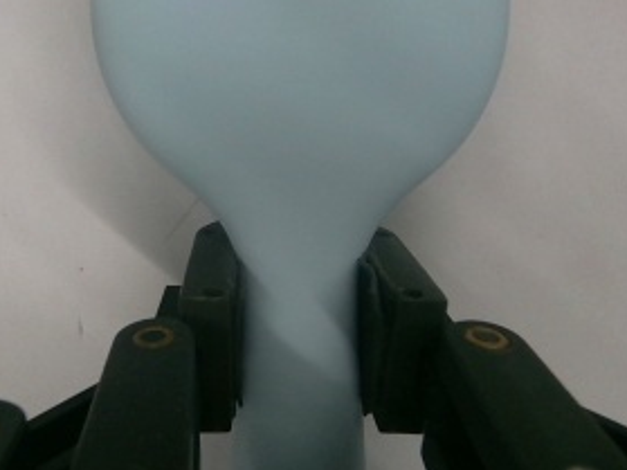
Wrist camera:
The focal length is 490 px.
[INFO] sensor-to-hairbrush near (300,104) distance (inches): 2.9
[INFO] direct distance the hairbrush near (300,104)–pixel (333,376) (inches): 1.8
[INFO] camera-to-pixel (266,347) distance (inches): 3.3
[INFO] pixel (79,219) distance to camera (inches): 4.3
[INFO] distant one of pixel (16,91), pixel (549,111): pixel (549,111)
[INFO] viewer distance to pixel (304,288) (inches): 3.3
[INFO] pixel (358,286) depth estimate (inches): 3.5
